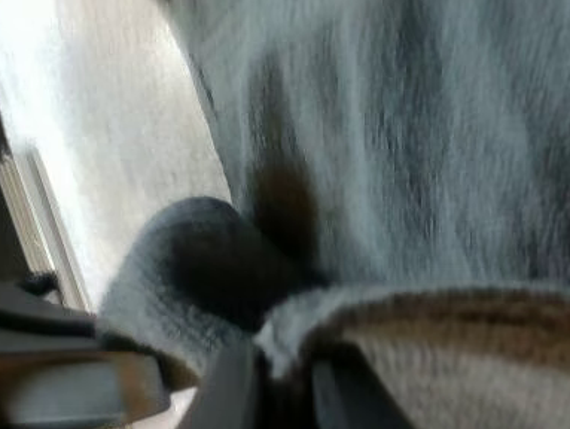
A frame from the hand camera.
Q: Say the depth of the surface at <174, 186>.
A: I'd estimate 17 in.
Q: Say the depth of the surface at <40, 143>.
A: I'd estimate 24 in.
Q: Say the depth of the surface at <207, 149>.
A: I'd estimate 15 in.
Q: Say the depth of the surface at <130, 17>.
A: I'd estimate 16 in.
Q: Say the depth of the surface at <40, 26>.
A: I'd estimate 21 in.
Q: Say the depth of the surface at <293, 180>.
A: I'd estimate 13 in.
